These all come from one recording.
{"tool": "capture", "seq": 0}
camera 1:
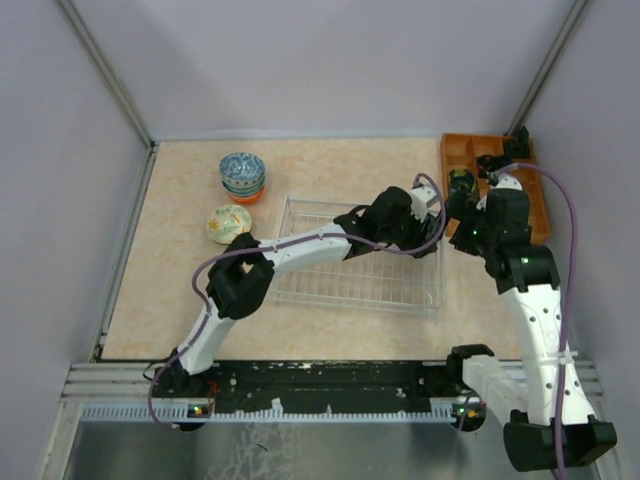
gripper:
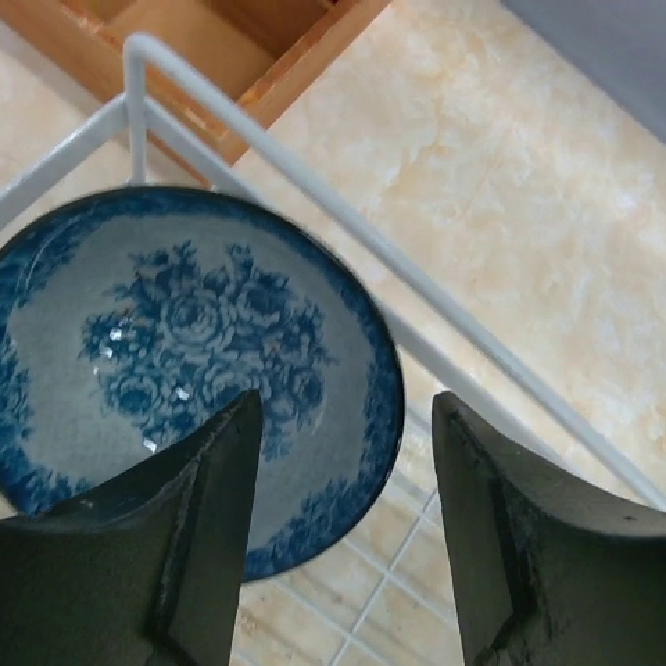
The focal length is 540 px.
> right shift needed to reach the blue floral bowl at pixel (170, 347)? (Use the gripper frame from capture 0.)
No.
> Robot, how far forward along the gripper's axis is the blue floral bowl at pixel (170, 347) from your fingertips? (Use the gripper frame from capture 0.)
Around 27 millimetres.
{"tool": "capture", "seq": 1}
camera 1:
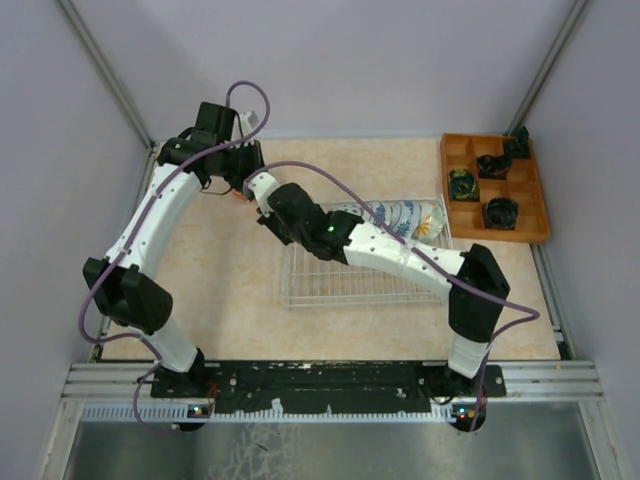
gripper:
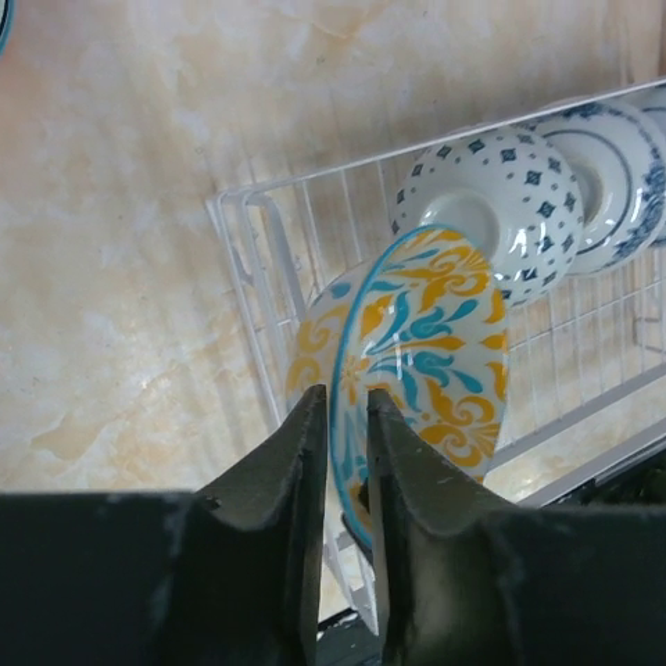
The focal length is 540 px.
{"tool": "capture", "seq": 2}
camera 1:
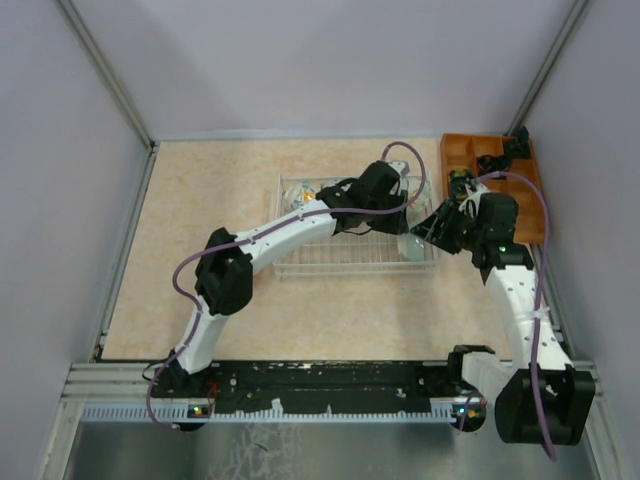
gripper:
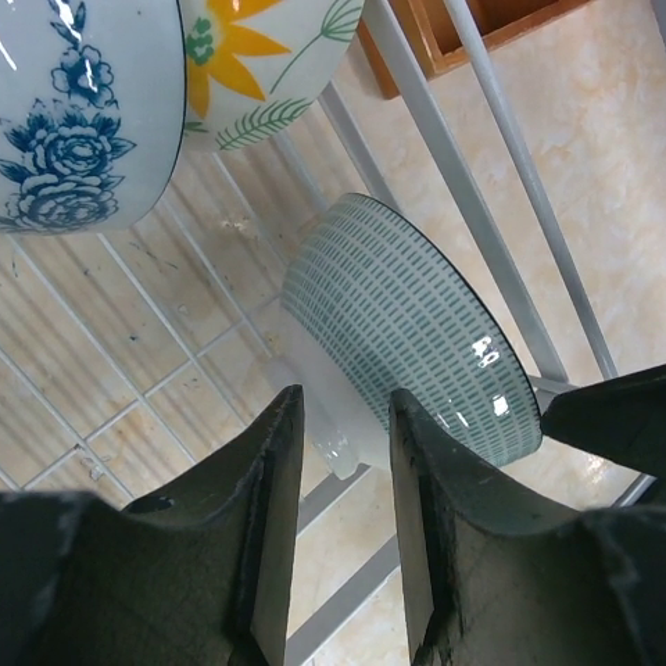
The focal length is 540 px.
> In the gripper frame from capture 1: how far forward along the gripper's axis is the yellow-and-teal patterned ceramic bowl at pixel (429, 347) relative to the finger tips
Around 62 millimetres.
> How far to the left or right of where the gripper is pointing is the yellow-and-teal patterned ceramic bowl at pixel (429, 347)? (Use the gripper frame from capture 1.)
34 millimetres right.
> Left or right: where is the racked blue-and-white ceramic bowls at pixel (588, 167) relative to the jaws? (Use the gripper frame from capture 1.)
Right.
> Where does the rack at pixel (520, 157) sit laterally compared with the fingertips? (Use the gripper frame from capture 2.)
50 millimetres right.
